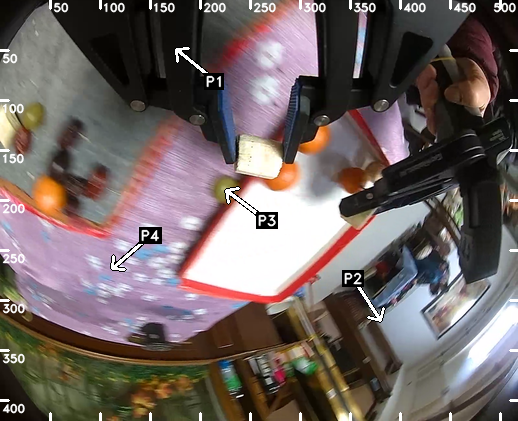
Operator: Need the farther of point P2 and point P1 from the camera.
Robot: Point P2
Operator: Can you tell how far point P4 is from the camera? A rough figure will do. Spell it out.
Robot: Twenty-one centimetres
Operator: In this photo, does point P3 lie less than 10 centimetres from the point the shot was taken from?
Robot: No
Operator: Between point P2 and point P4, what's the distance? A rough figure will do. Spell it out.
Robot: Five hundred twenty-one centimetres
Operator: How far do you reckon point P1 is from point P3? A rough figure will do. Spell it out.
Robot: Fourteen centimetres
